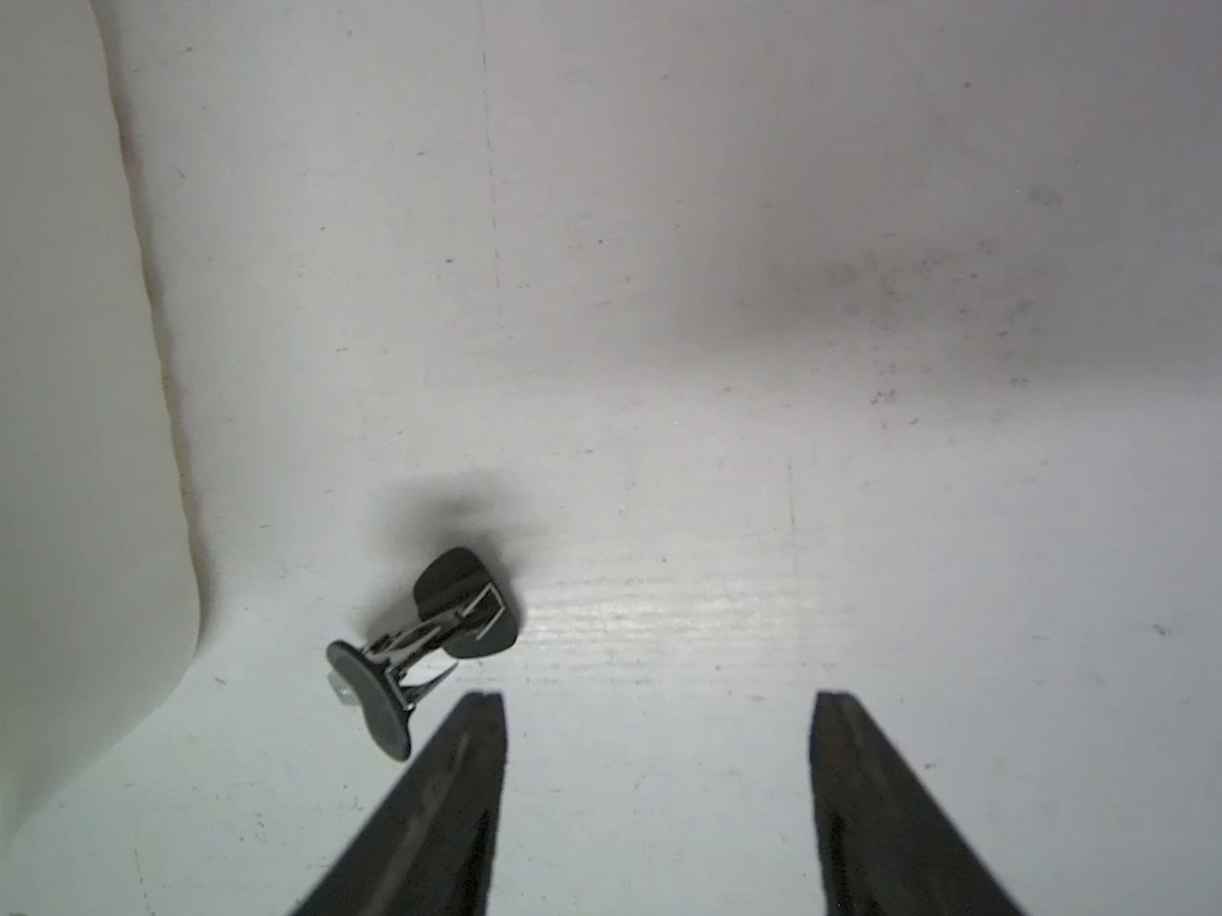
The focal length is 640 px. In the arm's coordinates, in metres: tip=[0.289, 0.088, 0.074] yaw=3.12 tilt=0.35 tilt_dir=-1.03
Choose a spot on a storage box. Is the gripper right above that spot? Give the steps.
Storage box: at (24, 244)
Going straight down, the gripper lands at: (693, 535)
Error right in the image: about -0.150 m
Error up in the image: about 0.067 m
Image right, in the arm's axes = (cos(yaw), sin(yaw)) = (cos(3.12), sin(3.12)) = (-1.000, 0.022)
Image up, in the arm's axes = (-sin(yaw), cos(yaw)) = (-0.022, -1.000)
Move = error right * image right + error up * image up = -0.150 * (-1.000, 0.022) + 0.067 * (-0.022, -1.000) = (0.149, -0.070) m
Target = tip + move = (0.289, 0.088) + (0.149, -0.070) = (0.438, 0.018) m
Distance to move = sqrt(0.149^2 + (-0.070)^2) = 0.165 m
Lined up (within 0.02 m)? 0.165 >= 0.02, so no
